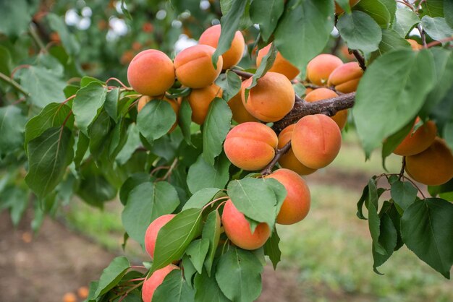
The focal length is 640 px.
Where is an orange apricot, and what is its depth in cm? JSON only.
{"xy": [316, 141], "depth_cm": 57.9}
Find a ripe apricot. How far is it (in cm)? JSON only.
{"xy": [292, 197], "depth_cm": 56.7}
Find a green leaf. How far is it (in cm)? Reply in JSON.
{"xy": [391, 91], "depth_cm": 45.7}
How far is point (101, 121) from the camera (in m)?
0.661
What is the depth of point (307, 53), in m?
0.510
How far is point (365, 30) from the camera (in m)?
0.554
